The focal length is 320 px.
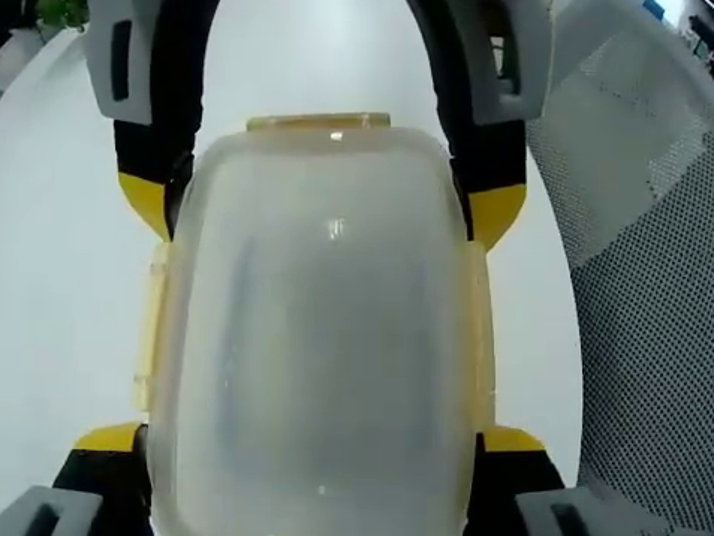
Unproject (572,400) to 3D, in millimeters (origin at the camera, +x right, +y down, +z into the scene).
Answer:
(136, 79, 150)

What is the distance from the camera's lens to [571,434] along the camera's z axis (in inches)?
5.59

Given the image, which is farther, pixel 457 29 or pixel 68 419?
pixel 68 419

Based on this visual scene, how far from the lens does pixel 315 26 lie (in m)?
0.293

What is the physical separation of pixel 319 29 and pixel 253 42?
0.077 meters

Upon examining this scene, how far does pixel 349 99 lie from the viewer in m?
0.236

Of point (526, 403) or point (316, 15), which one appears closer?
point (526, 403)

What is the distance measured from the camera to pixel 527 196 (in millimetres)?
200

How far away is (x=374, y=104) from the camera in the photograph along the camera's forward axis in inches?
9.23

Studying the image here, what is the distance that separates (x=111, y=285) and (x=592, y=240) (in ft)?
1.161

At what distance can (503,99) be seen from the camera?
0.069m

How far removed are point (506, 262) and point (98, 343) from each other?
0.279 metres

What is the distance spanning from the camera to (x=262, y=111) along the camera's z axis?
0.767ft

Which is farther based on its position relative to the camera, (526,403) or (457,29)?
(526,403)

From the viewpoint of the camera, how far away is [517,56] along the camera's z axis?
0.189 feet

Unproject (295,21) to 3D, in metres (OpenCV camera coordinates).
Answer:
(-0.066, -0.308, 0.301)

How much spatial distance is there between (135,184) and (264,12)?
399 millimetres

